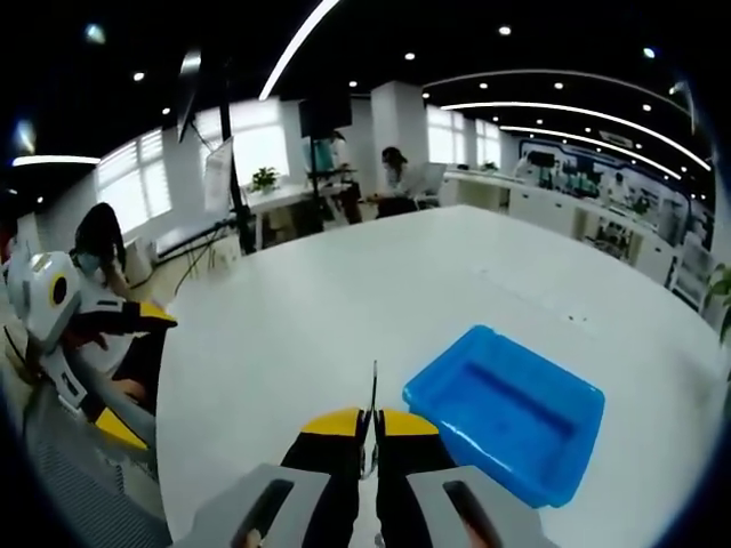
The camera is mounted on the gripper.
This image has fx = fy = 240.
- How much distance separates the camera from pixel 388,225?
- 0.75m
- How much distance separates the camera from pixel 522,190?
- 2.00m
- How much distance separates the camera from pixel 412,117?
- 3.35m
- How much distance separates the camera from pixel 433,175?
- 2.12m
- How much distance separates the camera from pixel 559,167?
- 3.30m
